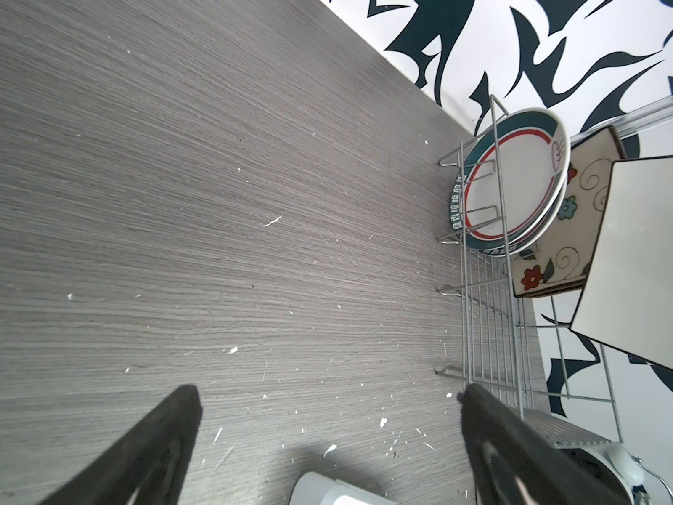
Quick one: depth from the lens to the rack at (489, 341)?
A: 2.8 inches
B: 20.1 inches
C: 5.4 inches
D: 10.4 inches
B

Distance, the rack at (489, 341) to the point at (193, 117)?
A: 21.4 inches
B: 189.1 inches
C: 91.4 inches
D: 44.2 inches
A

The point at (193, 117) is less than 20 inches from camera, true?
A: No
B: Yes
B

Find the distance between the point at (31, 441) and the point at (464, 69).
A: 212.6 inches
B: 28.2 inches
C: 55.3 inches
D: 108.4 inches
B

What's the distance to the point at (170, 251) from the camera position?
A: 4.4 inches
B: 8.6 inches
B

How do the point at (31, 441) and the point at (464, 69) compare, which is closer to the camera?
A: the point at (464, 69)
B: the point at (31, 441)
B

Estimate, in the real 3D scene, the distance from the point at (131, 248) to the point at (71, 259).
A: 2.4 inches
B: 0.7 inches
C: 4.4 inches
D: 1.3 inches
D

